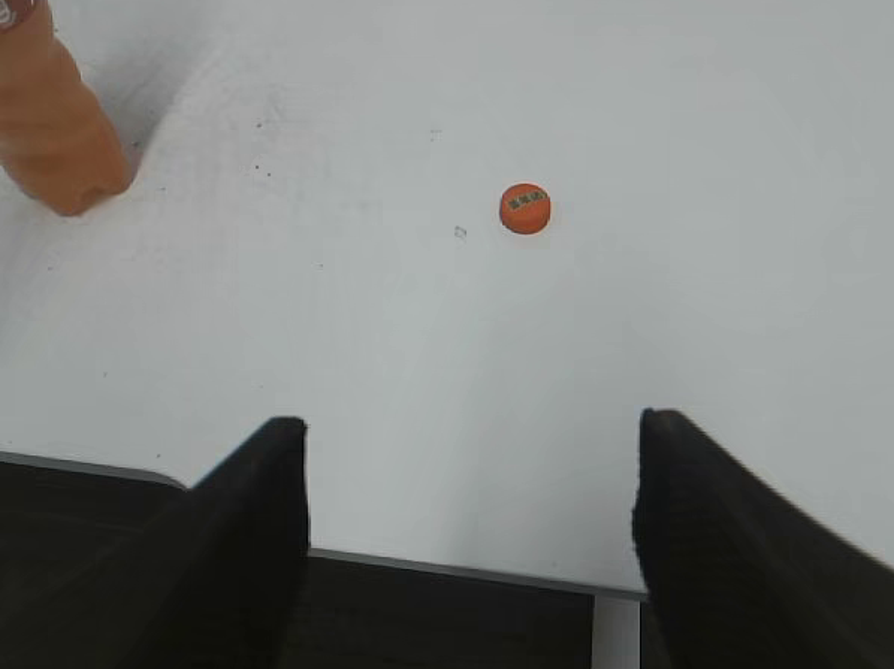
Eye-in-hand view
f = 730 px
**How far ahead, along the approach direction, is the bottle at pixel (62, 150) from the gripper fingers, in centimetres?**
29.1 cm.

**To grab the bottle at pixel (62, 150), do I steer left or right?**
Left.

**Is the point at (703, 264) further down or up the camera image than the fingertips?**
Up.

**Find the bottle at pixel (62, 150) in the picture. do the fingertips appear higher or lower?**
Lower.

